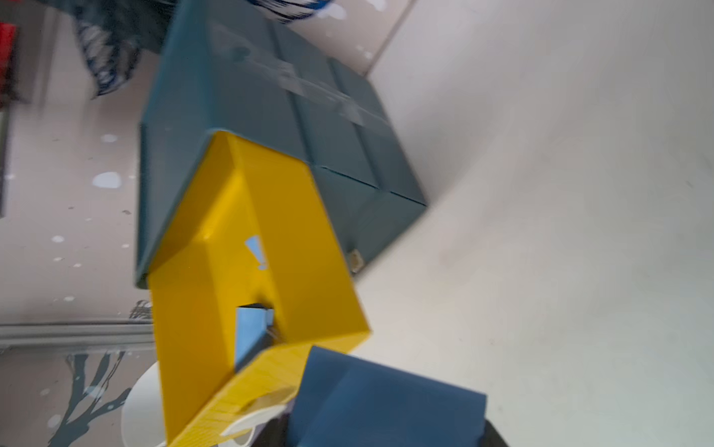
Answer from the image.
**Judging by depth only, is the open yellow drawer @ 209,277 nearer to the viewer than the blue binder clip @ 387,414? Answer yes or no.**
no

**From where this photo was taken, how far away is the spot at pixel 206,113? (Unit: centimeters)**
22.6 centimetres

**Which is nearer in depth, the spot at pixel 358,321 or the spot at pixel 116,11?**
the spot at pixel 358,321

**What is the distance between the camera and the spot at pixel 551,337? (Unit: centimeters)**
25.2 centimetres

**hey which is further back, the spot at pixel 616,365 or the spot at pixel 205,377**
the spot at pixel 205,377

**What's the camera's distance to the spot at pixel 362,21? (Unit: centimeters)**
48.4 centimetres

